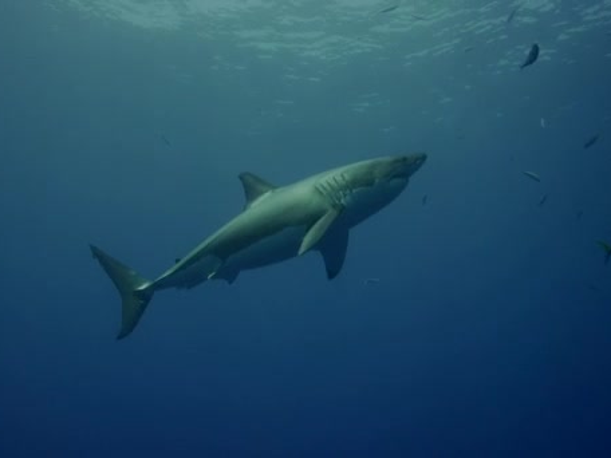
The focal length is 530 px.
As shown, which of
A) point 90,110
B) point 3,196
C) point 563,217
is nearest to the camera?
point 90,110

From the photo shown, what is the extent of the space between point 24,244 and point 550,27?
202 feet

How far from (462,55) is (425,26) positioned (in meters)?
4.52

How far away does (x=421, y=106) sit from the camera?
128 ft

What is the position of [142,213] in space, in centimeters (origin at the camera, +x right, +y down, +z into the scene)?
(-2150, -204, 6862)

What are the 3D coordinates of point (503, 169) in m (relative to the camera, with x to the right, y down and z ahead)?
(20.44, -6.19, 55.54)

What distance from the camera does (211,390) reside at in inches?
2152

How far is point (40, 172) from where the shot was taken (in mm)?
54820

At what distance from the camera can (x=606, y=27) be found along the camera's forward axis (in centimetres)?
2820

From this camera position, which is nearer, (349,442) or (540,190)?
(349,442)

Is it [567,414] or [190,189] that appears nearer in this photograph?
[567,414]

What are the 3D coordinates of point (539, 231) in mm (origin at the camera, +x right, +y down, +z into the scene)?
(32567, 273, 74997)

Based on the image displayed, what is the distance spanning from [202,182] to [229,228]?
5605 centimetres

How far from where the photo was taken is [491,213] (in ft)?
230

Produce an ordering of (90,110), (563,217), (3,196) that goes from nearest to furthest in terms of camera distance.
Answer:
(90,110), (3,196), (563,217)

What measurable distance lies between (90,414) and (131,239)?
3092 cm

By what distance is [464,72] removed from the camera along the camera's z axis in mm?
33529

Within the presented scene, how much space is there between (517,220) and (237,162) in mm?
41064

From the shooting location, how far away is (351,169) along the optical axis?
6.40m

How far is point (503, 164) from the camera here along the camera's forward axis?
53824 mm

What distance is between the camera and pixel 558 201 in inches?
2430

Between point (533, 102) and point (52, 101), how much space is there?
36.8m

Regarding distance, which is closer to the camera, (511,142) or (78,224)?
(511,142)
